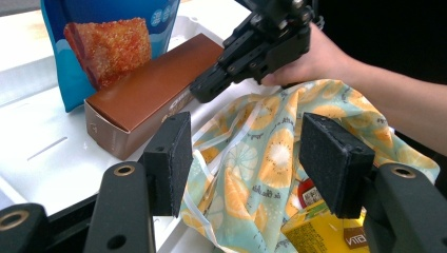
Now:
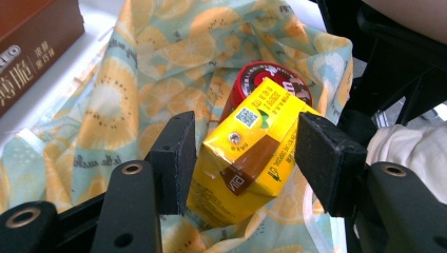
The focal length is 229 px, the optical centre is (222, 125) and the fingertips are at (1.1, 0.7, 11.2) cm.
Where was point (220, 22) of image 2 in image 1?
[333, 116]
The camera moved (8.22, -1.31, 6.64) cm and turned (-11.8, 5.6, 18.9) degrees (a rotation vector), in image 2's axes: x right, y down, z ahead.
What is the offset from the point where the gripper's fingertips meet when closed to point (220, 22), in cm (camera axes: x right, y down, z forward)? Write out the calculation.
Match in image 1: (333, 116)
Lens distortion: small
Corrected for the turn = (333, 116) rotated by (11.8, -5.6, -18.9) degrees = (295, 37)
Disparity in x = 295 - 220 = 75 px
Pixels from centre = 295 - 222 = 73 px
Depth = (focal length * move right - pixels from centre * move ahead) / disparity = (229 * 8.22 - 73 * 6.64) / 75 = (1882.38 - 484.72) / 75 = 1397.66 / 75 = 18.6 cm
Right of the camera = (x - centre x) * depth / focal length = (220 - 222) * 18.6 / 229 = -0.2 cm
Down from the camera = (y - centre y) * depth / focal length = (22 - 125) * 18.6 / 229 = -8.4 cm
From the fingertips = (right, down, depth) - fingertips = (-0.2, -8.4, 18.6) - (1.1, 0.7, 11.2) = (-1.3, -9.1, 7.4) cm
Between the fingers? no
